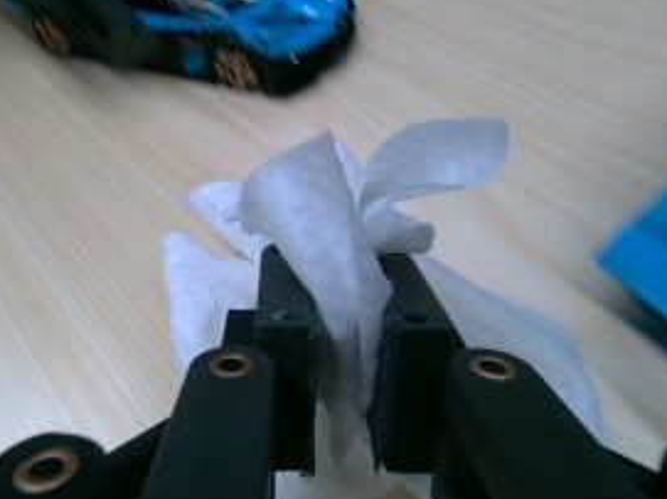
- viewer distance to the white wipe seen at (348,224) (mm): 92
- camera-to-point (380,104) distance (mm): 195
- camera distance difference point (375,52) vs point (301,276) (mm): 123
- point (363,97) depth (from camera) (mm): 198
- farther target (point (619,70), point (107,286)): point (619,70)
- dist point (301,276) to the white wipe seen at (348,224) (mm): 12
- point (419,313) z distance from camera (mm): 78
- d(point (419,313), point (107,286)) (mm): 111
